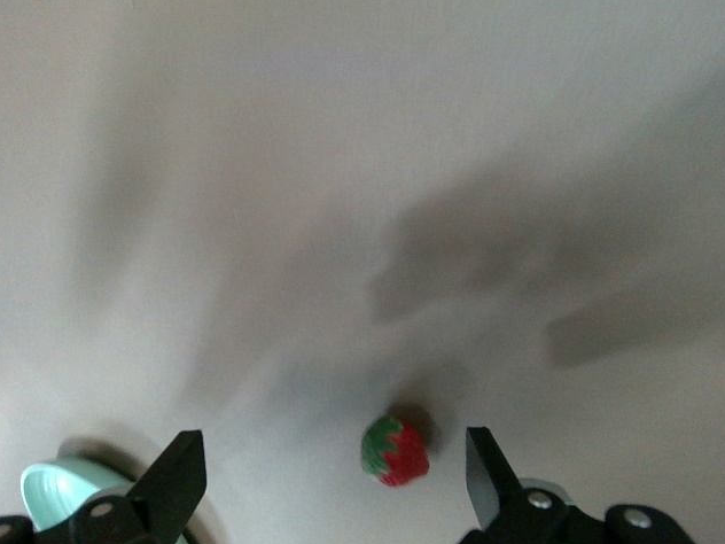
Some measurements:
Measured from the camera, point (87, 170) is 9.2 in away.
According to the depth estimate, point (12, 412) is 15.6 in from the camera.
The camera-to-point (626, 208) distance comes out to 5.7 in.
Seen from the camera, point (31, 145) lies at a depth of 9.5 in.
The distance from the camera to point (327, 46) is 6.3 in.
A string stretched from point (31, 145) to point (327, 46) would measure 7.4 in.
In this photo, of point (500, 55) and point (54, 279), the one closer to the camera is point (500, 55).
